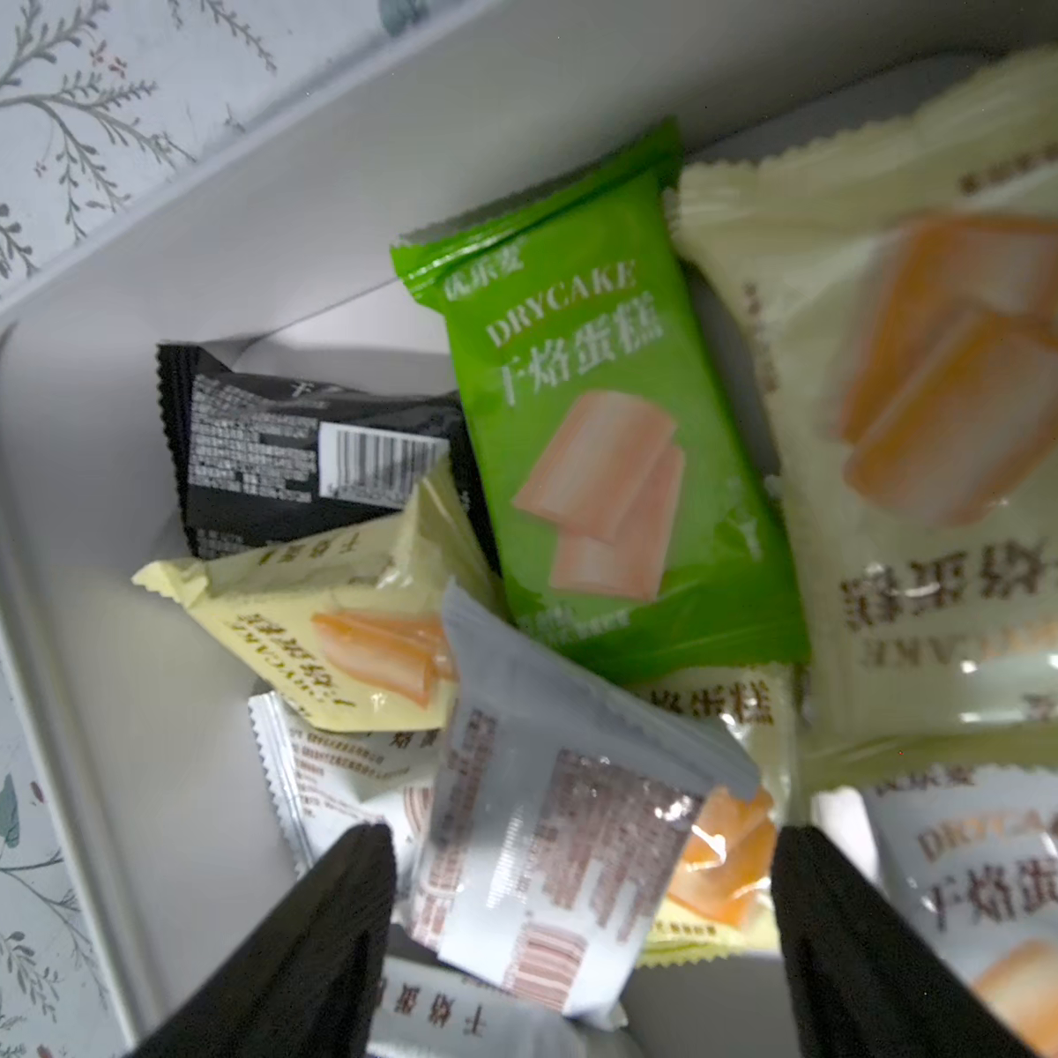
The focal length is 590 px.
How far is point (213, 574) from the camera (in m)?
0.123
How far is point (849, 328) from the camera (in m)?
0.071
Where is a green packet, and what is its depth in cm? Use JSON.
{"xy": [641, 538], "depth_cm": 9.6}
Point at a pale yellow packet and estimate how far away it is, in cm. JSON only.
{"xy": [324, 607], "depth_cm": 11.0}
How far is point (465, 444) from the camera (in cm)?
11.3
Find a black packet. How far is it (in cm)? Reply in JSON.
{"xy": [264, 490], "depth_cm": 12.6}
